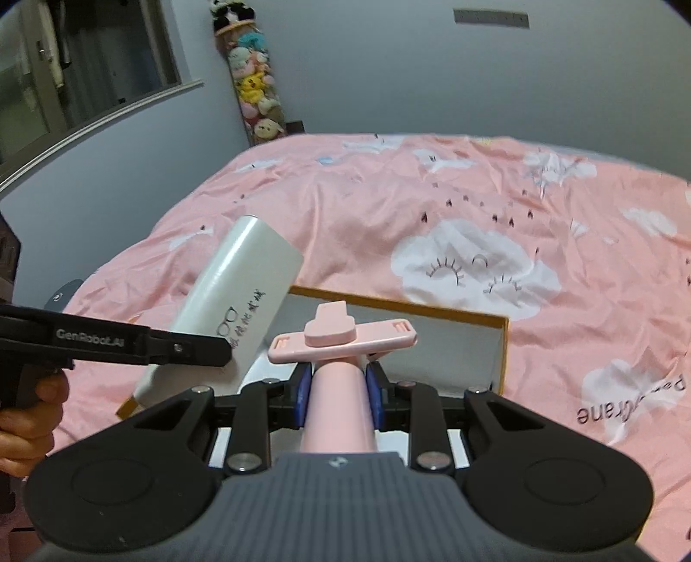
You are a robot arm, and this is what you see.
Input: camera to pixel (x=205, y=320) distance pls
(in meters)
Output: 0.196 metres
Input: Estimate the camera's range to pixel (x=307, y=310). (in meters)
Output: 0.353 metres
Input: Range to pixel (x=78, y=211)? (in meters)
Output: 1.038 metres
Input: is pixel (x=413, y=233) further away than 0.71 metres from cam
(yes/no)
Output: no
